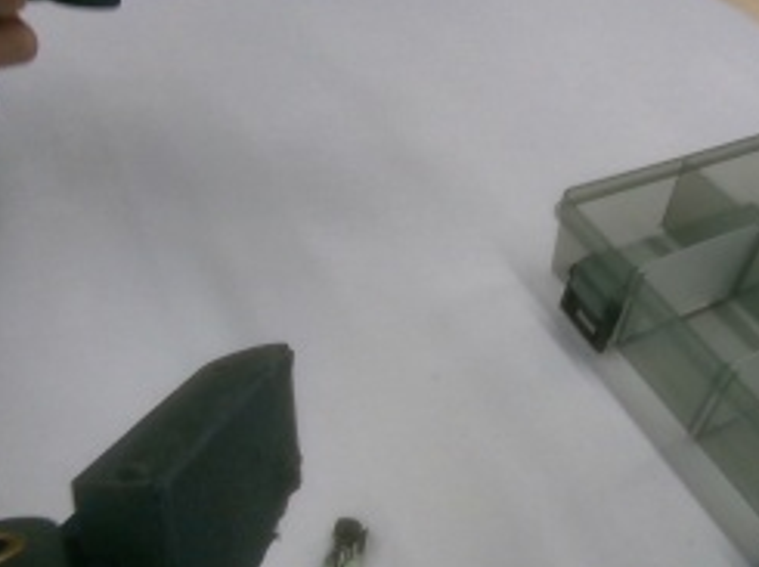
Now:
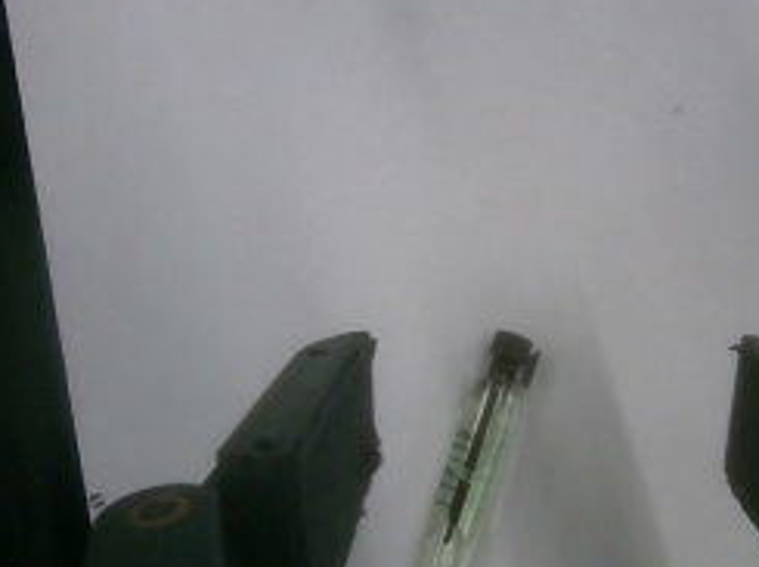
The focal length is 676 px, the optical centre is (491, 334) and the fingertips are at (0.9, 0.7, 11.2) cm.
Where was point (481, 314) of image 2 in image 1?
[326, 512]
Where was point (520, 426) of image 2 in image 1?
out of view
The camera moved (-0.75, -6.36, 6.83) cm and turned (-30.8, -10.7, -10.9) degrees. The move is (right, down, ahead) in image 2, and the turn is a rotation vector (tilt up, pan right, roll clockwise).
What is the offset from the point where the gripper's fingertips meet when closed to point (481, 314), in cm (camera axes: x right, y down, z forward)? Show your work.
Same point in image 1: (326, 512)
Lens distortion: small
Corrected for the turn = (326, 512) rotated by (30.8, 10.7, 10.9) degrees = (461, 118)
Shift in y = 118 − 314 = -196 px
Pixels from centre = 118 − 334 = -216 px
Depth = (focal length × move down − pixels from centre × move ahead) ÷ shift = (676 × (-6.36) − (-216) × 6.83) ÷ (-196) = (-4299.36 − (-1475.28)) ÷ (-196) = -2824.08 ÷ (-196) = 14.4 cm
Right of the camera = (x − centre x) × depth ÷ focal length = (481 − 491) × 14.4 ÷ 676 = -0.2 cm
Down from the camera = (y − centre y) × depth ÷ focal length = (314 − 334) × 14.4 ÷ 676 = -0.4 cm
From the fingertips = (right, down, depth) − fingertips = (-0.2, -0.4, 14.4) − (0.9, 0.7, 11.2) = (-1.1, -1.1, 3.2) cm
Is that point where the fingertips would close? no
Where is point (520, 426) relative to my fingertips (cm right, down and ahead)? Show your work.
Same point in image 1: out of view, so can't triangulate
Depth by eye ≈ 14.2 cm
Right of the camera = (x − centre x) × depth ÷ focal length = (520 − 491) × 14.2 ÷ 676 = 0.6 cm
Down from the camera = (y − centre y) × depth ÷ focal length = (426 − 334) × 14.2 ÷ 676 = 1.9 cm
From the fingertips = (right, down, depth) − fingertips = (0.6, 1.9, 14.2) − (0.9, 0.7, 11.2) = (-0.3, 1.2, 3.0) cm
Is that point where the fingertips would close? no
